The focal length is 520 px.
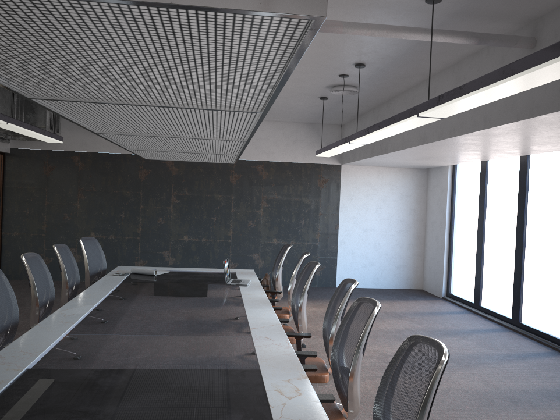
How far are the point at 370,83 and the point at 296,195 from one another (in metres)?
4.12

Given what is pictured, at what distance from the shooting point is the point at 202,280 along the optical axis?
6355mm

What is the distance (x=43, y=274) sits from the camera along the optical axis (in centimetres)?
497

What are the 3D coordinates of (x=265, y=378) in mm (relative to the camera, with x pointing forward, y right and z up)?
(2977, -86, -974)

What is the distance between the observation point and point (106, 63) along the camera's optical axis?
2.10m

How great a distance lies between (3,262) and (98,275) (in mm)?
4151

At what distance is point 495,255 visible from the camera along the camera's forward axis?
27.3ft

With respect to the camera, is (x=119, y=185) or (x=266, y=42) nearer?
(x=266, y=42)

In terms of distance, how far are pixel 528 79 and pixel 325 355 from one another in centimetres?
415

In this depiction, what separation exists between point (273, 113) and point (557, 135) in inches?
210

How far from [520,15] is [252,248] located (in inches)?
283

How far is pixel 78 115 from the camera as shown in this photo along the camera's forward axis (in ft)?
11.8

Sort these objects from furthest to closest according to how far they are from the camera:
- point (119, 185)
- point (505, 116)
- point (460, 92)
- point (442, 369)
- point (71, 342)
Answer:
point (119, 185), point (505, 116), point (71, 342), point (460, 92), point (442, 369)

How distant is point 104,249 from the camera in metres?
10.1

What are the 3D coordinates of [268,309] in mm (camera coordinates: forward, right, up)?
(4820, -112, -931)

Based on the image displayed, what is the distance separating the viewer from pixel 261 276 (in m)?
10.5

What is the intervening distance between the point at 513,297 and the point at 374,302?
5.39 meters

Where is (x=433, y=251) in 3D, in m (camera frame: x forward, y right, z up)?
(10.46, 3.10, -0.83)

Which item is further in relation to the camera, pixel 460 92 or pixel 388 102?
pixel 388 102

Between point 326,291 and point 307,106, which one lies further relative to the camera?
point 326,291

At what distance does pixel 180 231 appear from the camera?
10294 millimetres

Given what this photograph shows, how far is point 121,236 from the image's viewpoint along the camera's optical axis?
33.3 feet

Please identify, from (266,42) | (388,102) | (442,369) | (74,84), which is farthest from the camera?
(388,102)
